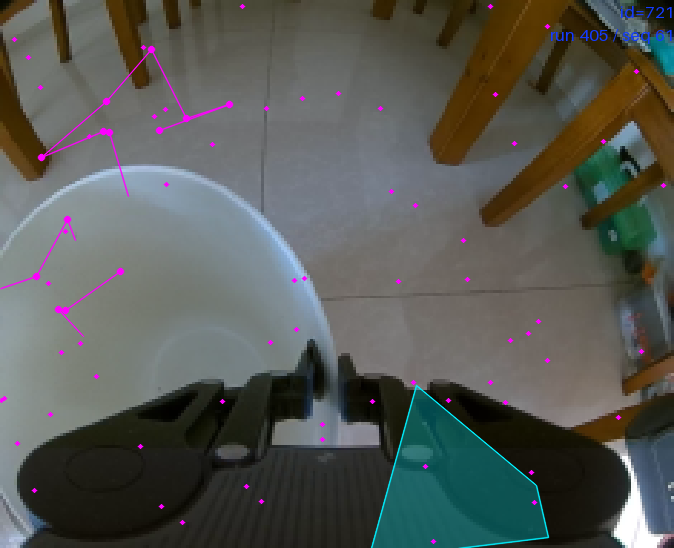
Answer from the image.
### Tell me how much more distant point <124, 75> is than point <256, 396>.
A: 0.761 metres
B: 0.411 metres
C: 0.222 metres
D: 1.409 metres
B: 0.411 metres

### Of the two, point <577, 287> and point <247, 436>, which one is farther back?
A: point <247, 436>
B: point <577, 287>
B: point <577, 287>

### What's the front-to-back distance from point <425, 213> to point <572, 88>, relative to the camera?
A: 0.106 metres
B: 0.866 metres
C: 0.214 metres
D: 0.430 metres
C: 0.214 metres

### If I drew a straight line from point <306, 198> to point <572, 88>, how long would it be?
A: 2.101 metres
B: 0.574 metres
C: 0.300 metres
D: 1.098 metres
D: 1.098 metres

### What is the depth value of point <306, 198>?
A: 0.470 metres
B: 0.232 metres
A: 0.470 metres

